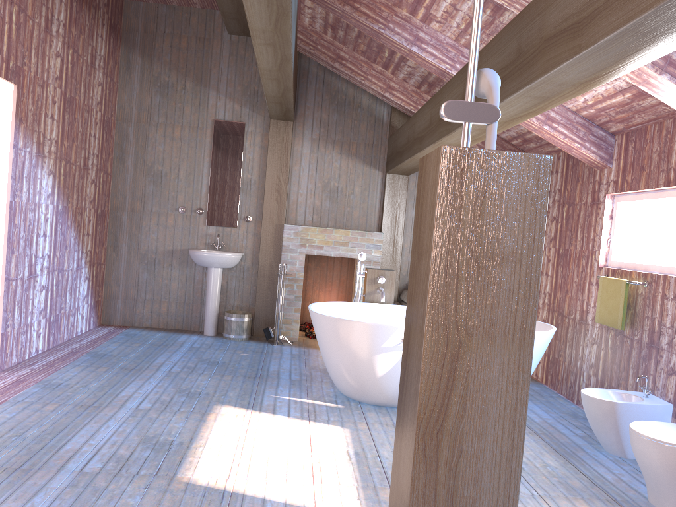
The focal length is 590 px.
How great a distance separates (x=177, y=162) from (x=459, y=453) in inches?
231

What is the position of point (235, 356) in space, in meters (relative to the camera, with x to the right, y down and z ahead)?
(-0.98, 0.98, 5.59)

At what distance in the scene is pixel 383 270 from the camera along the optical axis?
17.5ft

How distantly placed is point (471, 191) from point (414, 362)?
43cm

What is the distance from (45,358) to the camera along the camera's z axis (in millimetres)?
4937

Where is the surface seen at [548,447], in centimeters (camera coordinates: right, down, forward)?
(135, 125, 375)

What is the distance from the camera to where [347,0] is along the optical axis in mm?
4472

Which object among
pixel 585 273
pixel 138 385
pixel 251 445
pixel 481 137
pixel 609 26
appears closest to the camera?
pixel 609 26

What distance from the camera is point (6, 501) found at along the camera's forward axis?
8.19ft

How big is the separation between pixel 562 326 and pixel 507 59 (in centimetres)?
311

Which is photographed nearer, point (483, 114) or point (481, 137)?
point (483, 114)

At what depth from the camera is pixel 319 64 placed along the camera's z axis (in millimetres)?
6680

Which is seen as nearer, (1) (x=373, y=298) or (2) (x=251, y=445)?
(2) (x=251, y=445)

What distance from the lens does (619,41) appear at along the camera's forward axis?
196 cm

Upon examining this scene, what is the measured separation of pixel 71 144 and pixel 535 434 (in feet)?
15.2

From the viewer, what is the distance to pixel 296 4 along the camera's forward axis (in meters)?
3.98

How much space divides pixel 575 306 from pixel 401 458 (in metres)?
4.04

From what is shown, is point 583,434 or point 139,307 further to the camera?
point 139,307

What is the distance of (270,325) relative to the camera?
668 centimetres

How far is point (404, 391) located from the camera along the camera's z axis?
151cm

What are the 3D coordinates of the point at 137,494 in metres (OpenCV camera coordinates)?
(-0.91, 1.09, 2.66)

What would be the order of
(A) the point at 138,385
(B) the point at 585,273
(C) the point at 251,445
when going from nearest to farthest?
(C) the point at 251,445, (A) the point at 138,385, (B) the point at 585,273

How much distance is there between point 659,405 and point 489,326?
2.93 m
